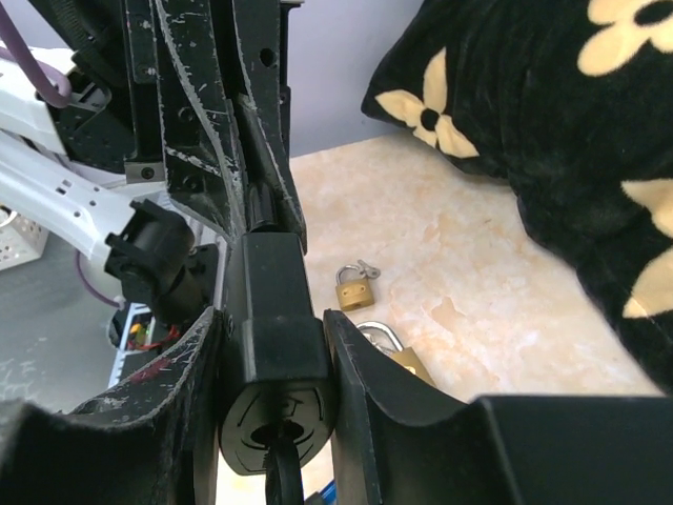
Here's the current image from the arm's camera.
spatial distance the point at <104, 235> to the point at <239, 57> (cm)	31.9
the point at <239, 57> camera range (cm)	17.1
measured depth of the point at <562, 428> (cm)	3.5
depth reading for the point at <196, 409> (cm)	8.4
